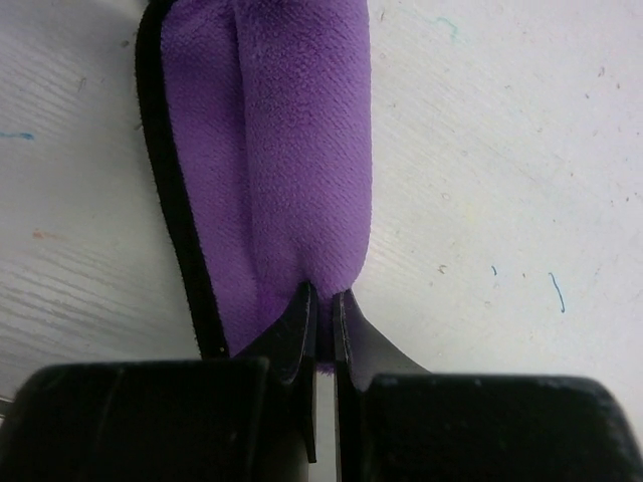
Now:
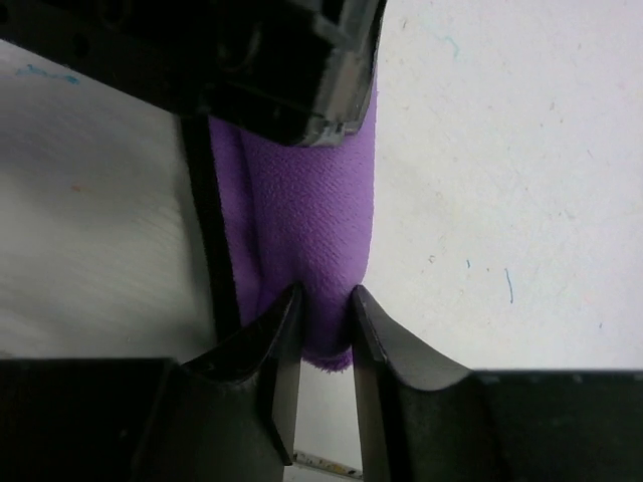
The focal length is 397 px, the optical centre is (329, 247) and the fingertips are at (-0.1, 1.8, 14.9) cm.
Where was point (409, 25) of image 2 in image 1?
[388, 15]
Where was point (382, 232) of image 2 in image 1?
[374, 245]
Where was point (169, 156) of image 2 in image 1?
[133, 191]
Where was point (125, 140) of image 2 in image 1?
[85, 182]
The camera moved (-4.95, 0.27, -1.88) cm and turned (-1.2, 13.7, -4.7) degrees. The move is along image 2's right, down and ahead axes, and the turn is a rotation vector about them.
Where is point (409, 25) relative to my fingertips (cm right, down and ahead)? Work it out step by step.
Match in image 1: (388, 15)
Lens distortion: small
With the camera's turn undone = (388, 15) rotated by (1.2, -13.7, 4.7) degrees = (312, 8)
Parallax in x = 312 − 409 = -97 px
Pixels from centre = 312 − 329 = -17 px
Depth = (focal length × move right − pixels from centre × move ahead) / parallax = (397 × (-4.95) − (-17) × (-1.88)) / (-97) = (-1965.15 − 31.96) / (-97) = -1997.11 / (-97) = 20.6 cm
Right of the camera ≈ 4.2 cm
Down from the camera ≈ -11.7 cm
From the fingertips = (right, down, depth) − fingertips = (4.2, -11.7, 20.6) − (-0.1, 1.8, 14.9) = (4.3, -13.5, 5.7) cm
Between the fingers? no
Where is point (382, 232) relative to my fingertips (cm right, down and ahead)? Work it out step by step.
Match in image 1: (374, 245)
Lens distortion: small
With the camera's turn undone = (374, 245) rotated by (1.2, -13.7, 4.7) degrees = (279, 236)
Parallax in x = 279 − 382 = -103 px
Pixels from centre = 279 − 329 = -50 px
Depth = (focal length × move right − pixels from centre × move ahead) / parallax = (397 × (-4.95) − (-50) × (-1.88)) / (-103) = (-1965.15 − 94) / (-103) = -2059.15 / (-103) = 20.0 cm
Right of the camera = (x − centre x) × depth / focal length = (382 − 329) × 20.0 / 397 = 2.7 cm
Down from the camera = (y − centre y) × depth / focal length = (232 − 247) × 20.0 / 397 = -0.8 cm
From the fingertips = (right, down, depth) − fingertips = (2.7, -0.8, 20.0) − (-0.1, 1.8, 14.9) = (2.8, -2.6, 5.1) cm
Between the fingers? no
